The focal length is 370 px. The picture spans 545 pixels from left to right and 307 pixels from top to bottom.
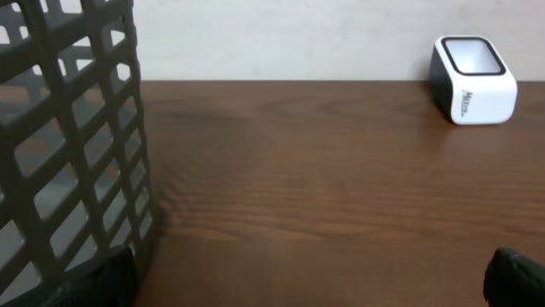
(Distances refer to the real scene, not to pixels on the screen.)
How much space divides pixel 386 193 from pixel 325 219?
73 millimetres

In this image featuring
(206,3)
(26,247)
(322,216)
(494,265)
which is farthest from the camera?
(206,3)

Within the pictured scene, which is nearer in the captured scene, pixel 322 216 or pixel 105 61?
pixel 105 61

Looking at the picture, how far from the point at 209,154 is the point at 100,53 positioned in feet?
0.796

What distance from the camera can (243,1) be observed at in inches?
21.62

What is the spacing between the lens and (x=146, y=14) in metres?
0.565

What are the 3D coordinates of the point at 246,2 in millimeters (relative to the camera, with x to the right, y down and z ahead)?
(-38, -227, 550)

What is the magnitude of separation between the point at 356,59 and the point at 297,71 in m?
0.100

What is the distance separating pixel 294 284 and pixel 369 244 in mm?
75

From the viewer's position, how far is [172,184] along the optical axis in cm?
38.3

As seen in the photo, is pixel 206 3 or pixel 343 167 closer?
pixel 343 167

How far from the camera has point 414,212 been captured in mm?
334

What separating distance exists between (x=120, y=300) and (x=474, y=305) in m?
0.250

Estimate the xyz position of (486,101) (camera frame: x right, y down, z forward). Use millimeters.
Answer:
(267, -65, 430)

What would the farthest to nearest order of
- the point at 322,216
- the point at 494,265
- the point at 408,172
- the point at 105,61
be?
1. the point at 408,172
2. the point at 322,216
3. the point at 105,61
4. the point at 494,265

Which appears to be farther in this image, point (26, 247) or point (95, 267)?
point (26, 247)

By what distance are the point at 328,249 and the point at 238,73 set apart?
0.389m

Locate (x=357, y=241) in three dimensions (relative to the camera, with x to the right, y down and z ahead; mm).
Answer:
(72, 75, 308)

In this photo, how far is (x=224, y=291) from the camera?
277 mm

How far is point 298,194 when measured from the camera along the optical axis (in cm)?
36.3

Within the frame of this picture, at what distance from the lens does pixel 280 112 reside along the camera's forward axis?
505 millimetres

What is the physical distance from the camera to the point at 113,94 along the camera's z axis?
0.673 feet

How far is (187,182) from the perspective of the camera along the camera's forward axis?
383 millimetres
